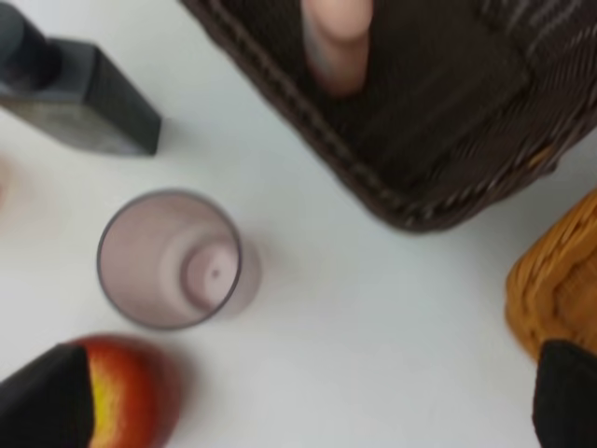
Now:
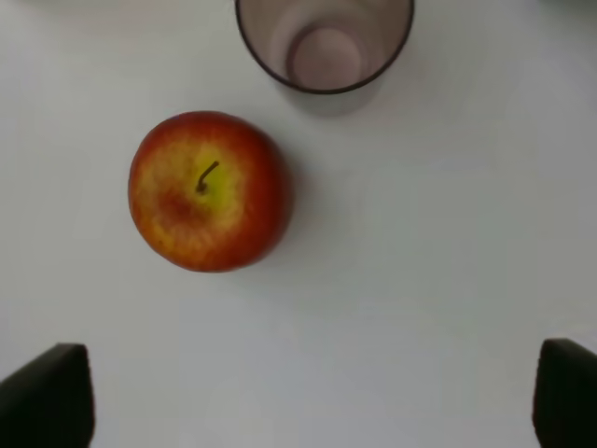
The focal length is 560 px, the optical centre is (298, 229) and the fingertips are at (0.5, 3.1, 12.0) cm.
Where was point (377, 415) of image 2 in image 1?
out of view
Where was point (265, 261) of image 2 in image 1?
out of view
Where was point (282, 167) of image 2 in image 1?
[163, 382]
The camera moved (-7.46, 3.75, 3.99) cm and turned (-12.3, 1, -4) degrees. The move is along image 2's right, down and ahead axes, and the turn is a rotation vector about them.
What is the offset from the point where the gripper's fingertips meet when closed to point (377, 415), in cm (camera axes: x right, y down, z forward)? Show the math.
In image 1: out of view, so can't triangulate
Depth: about 33.1 cm
Right of the camera = (x - centre x) * depth / focal length = (377 - 298) * 33.1 / 560 = 4.7 cm
Down from the camera = (y - centre y) * depth / focal length = (415 - 229) * 33.1 / 560 = 11.0 cm
From the fingertips = (right, down, depth) - fingertips = (4.7, 11.0, 33.1) - (0.5, 3.1, 12.0) = (4.2, 7.9, 21.1) cm
Would the fingertips close on that exact spot? no
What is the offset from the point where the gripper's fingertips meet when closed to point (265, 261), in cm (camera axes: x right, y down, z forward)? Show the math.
In image 1: out of view, so can't triangulate
Depth: about 32.9 cm
Right of the camera = (x - centre x) * depth / focal length = (265 - 298) * 32.9 / 560 = -1.9 cm
Down from the camera = (y - centre y) * depth / focal length = (261 - 229) * 32.9 / 560 = 1.9 cm
From the fingertips = (right, down, depth) - fingertips = (-1.9, 1.9, 32.9) - (0.5, 3.1, 12.0) = (-2.4, -1.2, 20.9) cm
Would the fingertips close on that exact spot? no
